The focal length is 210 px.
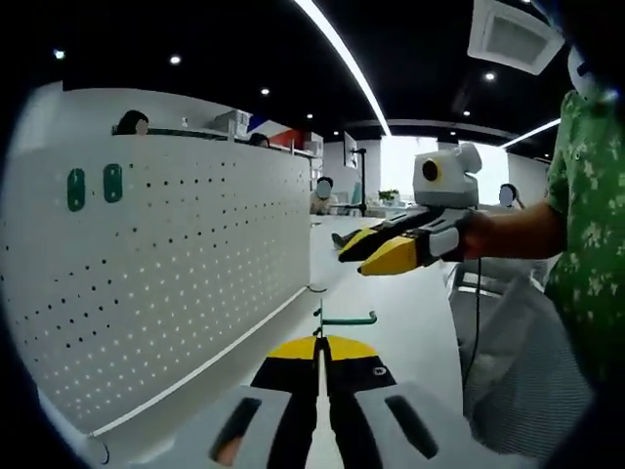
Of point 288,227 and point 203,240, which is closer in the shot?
point 203,240

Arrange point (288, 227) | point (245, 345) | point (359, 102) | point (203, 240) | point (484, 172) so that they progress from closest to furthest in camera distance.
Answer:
point (203, 240) → point (245, 345) → point (288, 227) → point (359, 102) → point (484, 172)

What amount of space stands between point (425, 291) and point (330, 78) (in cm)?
353.1

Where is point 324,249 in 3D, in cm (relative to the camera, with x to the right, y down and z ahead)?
(3.5, 5.0, 98.9)

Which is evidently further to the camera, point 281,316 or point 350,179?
point 350,179

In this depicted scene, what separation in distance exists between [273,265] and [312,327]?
0.532 feet

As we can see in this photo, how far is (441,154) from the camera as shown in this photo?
6.95 inches

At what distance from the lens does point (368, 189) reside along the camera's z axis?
18.183 ft

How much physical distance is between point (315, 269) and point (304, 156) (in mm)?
4074

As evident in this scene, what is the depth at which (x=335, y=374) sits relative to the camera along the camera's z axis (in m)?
0.066

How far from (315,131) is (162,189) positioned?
18.355ft

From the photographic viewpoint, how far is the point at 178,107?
193.6 cm

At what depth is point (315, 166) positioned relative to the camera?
4.769m

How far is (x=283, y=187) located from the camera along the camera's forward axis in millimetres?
454

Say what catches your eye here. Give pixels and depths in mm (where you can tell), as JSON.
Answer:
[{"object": "smooth white table", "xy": [421, 322], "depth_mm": 407}, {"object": "green hook", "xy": [344, 321]}, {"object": "white pegboard", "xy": [186, 283], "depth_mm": 254}]

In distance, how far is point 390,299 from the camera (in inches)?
20.65

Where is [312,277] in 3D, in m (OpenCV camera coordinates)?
(-0.015, 0.125, 0.681)

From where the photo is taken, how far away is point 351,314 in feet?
1.541
